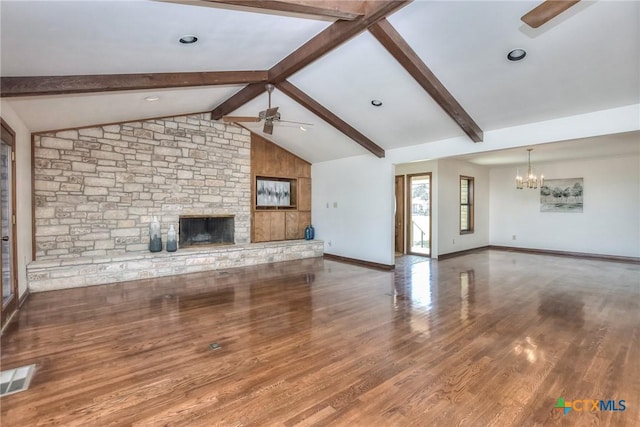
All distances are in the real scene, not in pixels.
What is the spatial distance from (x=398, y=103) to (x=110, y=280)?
17.9ft

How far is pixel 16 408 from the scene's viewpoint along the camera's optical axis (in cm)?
209

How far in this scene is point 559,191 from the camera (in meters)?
8.52

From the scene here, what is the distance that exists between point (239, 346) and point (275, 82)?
12.0ft

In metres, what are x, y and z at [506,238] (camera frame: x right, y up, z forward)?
(5.60, -0.75, 9.59)

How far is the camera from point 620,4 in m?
2.69

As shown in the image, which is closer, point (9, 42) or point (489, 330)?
point (9, 42)

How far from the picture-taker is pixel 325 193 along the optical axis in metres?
8.27

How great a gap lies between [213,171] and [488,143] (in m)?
5.34

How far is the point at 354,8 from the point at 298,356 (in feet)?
10.8

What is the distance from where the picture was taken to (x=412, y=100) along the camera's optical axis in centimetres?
469

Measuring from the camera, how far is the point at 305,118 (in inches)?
242

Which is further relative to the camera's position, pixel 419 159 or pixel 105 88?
pixel 419 159

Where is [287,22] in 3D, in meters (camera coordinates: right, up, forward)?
(-0.34, 2.01, 3.37)

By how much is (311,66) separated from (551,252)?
8144mm

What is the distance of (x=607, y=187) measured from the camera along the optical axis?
25.5ft

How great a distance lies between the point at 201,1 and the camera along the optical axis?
2.52m

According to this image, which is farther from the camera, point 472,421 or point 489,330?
point 489,330

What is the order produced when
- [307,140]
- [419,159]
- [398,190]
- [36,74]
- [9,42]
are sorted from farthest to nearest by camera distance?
[398,190] → [307,140] → [419,159] → [36,74] → [9,42]

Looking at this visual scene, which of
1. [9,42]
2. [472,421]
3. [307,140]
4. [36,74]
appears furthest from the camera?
[307,140]

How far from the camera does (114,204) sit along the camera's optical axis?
229 inches

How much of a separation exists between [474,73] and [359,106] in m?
1.85

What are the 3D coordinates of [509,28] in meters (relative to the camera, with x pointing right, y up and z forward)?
(1.84, 1.80, 3.10)
